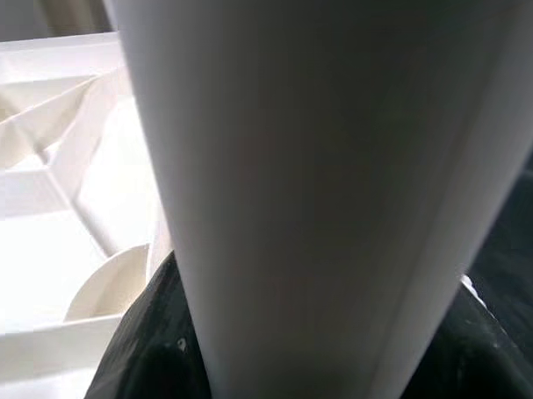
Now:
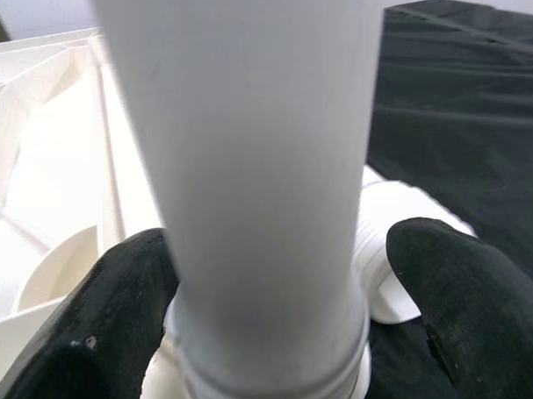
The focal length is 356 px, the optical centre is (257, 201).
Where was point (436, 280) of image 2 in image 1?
on the gripper
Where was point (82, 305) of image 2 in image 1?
on the gripper
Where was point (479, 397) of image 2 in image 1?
on the gripper
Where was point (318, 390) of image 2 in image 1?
out of view
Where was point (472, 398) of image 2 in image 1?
on the gripper
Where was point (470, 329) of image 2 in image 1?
on the gripper
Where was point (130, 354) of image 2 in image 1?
on the gripper
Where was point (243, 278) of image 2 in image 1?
out of view
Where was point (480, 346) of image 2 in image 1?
on the gripper
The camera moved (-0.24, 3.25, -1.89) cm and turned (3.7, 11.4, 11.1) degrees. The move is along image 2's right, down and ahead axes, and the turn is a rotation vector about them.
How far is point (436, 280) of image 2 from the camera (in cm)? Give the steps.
In image 1: it moves with the camera, so can't triangulate
Depth ≈ 7.4 cm
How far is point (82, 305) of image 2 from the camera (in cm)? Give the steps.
In image 1: it moves with the camera, so can't triangulate
Depth ≈ 6.1 cm
